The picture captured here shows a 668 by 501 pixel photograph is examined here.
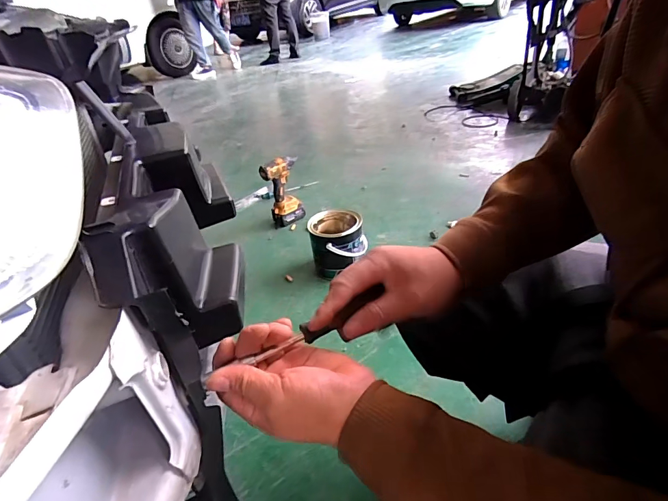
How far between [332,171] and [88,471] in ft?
5.321

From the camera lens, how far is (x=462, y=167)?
1678 mm

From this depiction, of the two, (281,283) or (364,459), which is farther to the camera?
(281,283)

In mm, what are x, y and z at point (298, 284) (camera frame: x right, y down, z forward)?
(-104, 98, 1163)

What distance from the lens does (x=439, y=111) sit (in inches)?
88.66

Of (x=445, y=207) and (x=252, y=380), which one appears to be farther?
(x=445, y=207)

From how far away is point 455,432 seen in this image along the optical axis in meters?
0.292

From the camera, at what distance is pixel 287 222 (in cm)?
144.0

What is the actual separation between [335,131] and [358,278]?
6.755 feet

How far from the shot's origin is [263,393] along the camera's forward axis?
12.30 inches

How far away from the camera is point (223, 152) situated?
210.2cm

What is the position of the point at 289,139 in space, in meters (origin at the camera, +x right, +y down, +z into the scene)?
(-0.260, -0.656, 2.296)

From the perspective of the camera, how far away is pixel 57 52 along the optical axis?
0.333m

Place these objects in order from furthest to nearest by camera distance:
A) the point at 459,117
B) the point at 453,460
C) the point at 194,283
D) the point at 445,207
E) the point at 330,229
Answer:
the point at 459,117
the point at 445,207
the point at 330,229
the point at 194,283
the point at 453,460

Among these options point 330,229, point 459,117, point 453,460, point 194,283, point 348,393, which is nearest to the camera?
point 453,460

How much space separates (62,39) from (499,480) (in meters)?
0.471

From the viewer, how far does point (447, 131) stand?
203.1 centimetres

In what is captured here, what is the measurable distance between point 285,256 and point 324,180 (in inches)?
22.24

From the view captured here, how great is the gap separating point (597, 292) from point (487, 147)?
1487 mm

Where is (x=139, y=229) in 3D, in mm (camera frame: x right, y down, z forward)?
(-172, -19, 347)

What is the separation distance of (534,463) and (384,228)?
3.533 ft

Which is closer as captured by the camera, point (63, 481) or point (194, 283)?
point (63, 481)

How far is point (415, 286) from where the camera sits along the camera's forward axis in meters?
0.365
